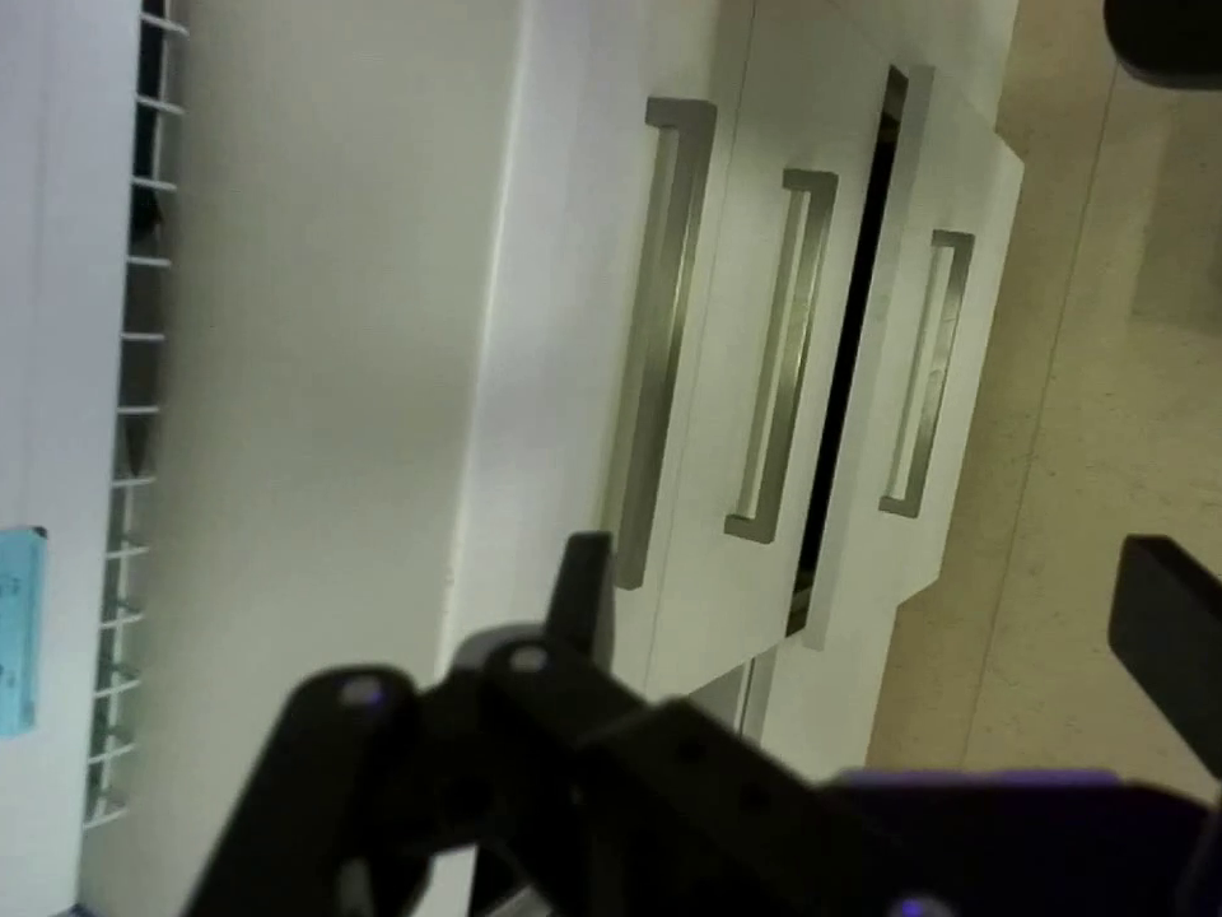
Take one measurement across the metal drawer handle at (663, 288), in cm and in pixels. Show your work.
Actual size: about 23.4 cm
Endpoints: (634, 587), (683, 99)
Size in the image = sqrt((683 - 634)^2 + (587 - 99)^2) = 490 px
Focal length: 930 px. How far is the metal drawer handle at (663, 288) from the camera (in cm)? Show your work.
Distance = focal length * actual size / size in the image = 930 * 23.4 / 490 = 44.4 cm
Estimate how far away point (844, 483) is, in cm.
75.4
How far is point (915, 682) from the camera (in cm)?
124.4
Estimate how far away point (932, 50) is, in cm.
80.1
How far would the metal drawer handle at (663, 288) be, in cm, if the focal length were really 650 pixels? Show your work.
Distance = focal length * actual size / size in the image = 650 * 23.4 / 490 = 31.0 cm
